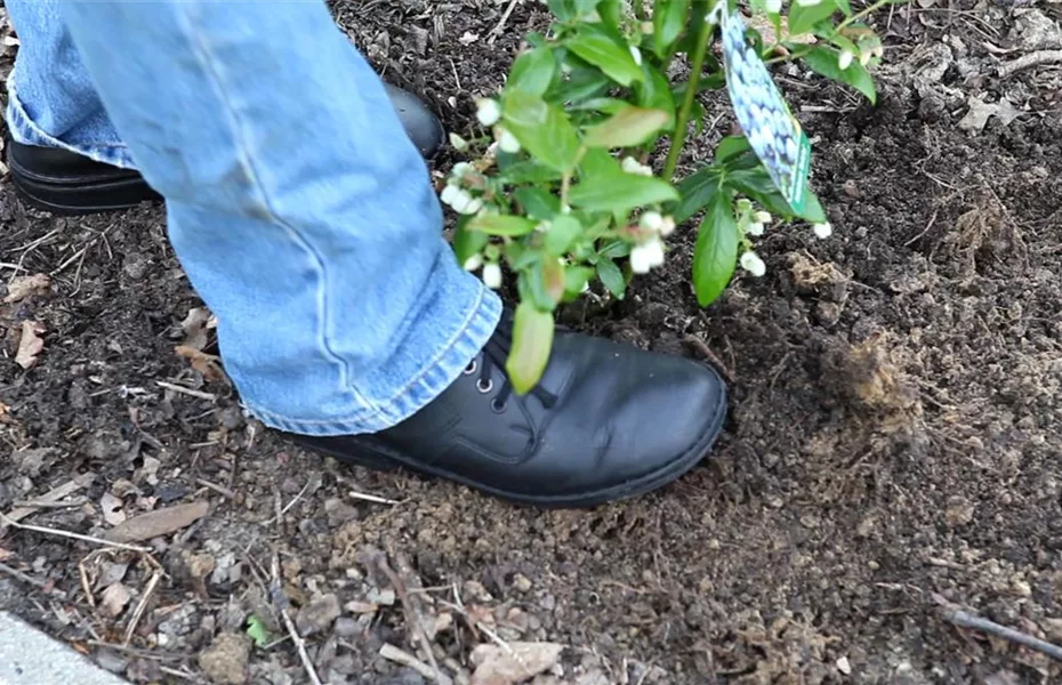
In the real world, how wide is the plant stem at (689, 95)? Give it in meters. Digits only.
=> 0.006
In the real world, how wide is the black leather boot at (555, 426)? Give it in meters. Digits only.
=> 0.110
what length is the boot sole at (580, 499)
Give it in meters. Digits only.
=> 0.269
